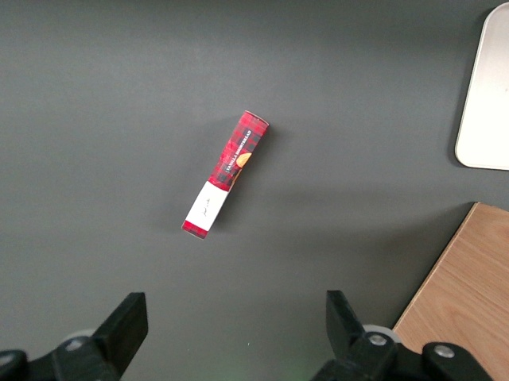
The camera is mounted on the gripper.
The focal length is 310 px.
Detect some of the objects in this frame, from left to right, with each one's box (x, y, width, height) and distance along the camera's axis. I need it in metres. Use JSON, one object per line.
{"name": "red white rectangular box", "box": [182, 111, 87, 128], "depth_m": 0.465}
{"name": "wooden board", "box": [394, 203, 115, 177], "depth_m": 0.520}
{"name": "white plastic tray", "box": [456, 2, 53, 168], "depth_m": 0.556}

